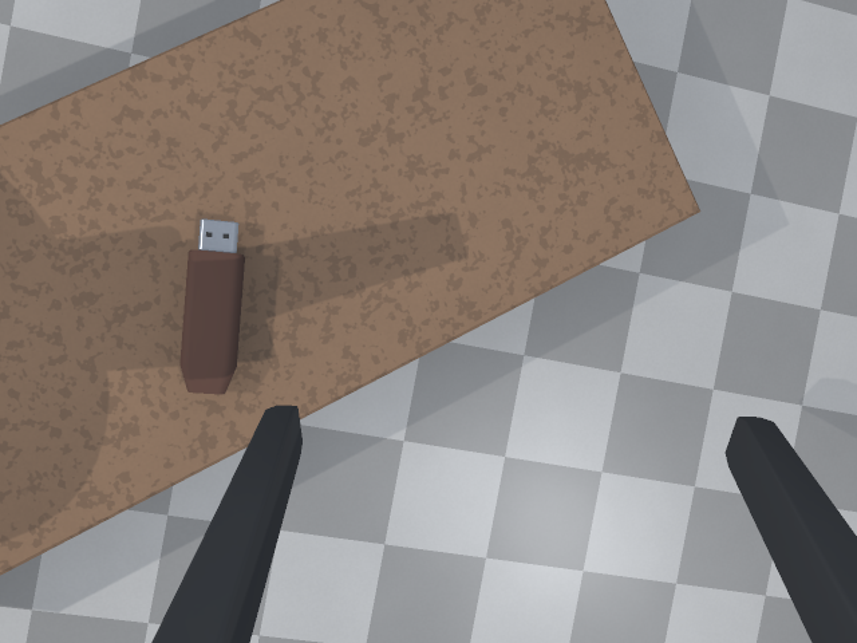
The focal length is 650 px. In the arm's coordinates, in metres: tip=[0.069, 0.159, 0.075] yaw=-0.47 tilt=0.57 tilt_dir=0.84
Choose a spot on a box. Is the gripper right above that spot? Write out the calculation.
Box: pixel (336, 204)
Where the gripper would land: (428, 364)
Offset right in the image ≈ -0.026 m
Offset up in the image ≈ 0.040 m
Image right, in the arm's axes = (cos(yaw), sin(yaw)) = (cos(-0.47), sin(-0.47)) = (0.892, -0.453)
Image up, in the arm's axes = (-sin(yaw), cos(yaw)) = (0.453, 0.892)
Move = offset right * image right + offset up * image up = -0.026 * (0.892, -0.453) + 0.040 * (0.453, 0.892) = (-0.005, 0.047) m
New position = tip + move = (0.069, 0.159) + (-0.005, 0.047) = (0.064, 0.206) m
Distance to move = sqrt((-0.005)^2 + 0.047^2) = 0.047 m
Lined up (within 0.02 m)? 0.047 >= 0.02, so no
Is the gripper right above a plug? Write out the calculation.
Plug: pixel (212, 308)
Where the gripper would land: (428, 364)
Offset right in the image ≈ -0.052 m
Offset up in the image ≈ 0.015 m
Image right, in the arm's axes = (cos(yaw), sin(yaw)) = (cos(-0.47), sin(-0.47)) = (0.892, -0.453)
Image up, in the arm's axes = (-sin(yaw), cos(yaw)) = (0.453, 0.892)
Move = offset right * image right + offset up * image up = -0.052 * (0.892, -0.453) + 0.015 * (0.453, 0.892) = (-0.040, 0.037) m
New position = tip + move = (0.069, 0.159) + (-0.040, 0.037) = (0.029, 0.196) m
Distance to move = sqrt((-0.040)^2 + 0.037^2) = 0.054 m
Lined up (within 0.02 m)? 0.054 >= 0.02, so no
